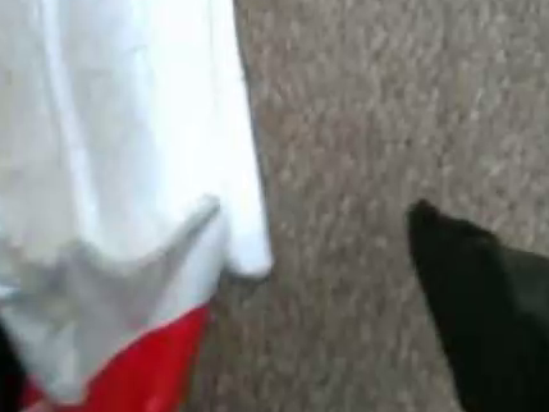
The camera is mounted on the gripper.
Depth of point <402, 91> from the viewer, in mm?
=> 153
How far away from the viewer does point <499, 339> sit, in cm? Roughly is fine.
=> 10
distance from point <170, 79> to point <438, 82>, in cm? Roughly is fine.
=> 7
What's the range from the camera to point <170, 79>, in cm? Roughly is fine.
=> 13
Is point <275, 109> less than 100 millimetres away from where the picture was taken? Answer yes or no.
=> no
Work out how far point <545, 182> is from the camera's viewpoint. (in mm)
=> 158
